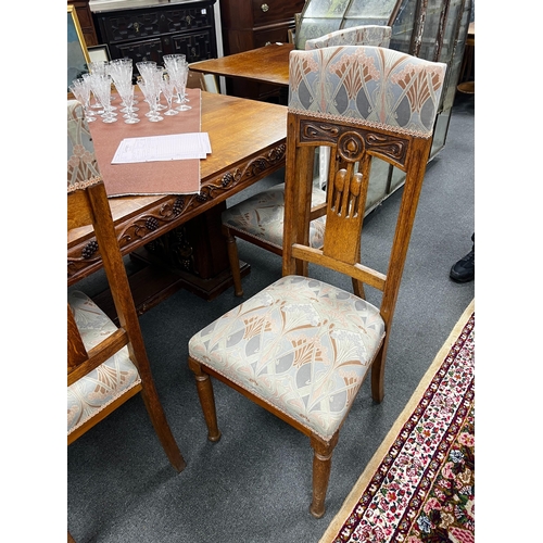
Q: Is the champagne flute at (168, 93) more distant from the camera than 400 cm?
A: No.
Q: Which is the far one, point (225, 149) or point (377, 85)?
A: point (225, 149)
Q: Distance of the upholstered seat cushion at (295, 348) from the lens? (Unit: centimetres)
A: 156
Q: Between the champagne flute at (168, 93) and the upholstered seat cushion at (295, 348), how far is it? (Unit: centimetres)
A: 111
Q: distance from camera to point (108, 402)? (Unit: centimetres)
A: 149
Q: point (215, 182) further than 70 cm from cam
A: Yes.
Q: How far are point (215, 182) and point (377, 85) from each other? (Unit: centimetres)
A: 54
